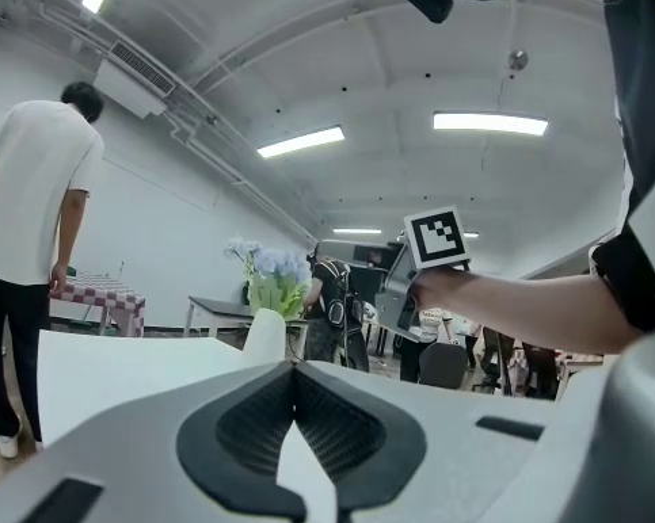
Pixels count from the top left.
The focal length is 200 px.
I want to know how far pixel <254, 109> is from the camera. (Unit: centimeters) It's 256.7 cm away.
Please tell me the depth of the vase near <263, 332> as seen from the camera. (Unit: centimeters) It's roughly 30.0 cm from the lens.
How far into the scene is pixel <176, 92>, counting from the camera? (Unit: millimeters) About 1712 mm.
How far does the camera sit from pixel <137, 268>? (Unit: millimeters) Looks like 2095 mm.
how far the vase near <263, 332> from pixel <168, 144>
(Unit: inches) I get 137.2 in.
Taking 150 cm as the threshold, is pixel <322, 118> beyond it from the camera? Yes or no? yes
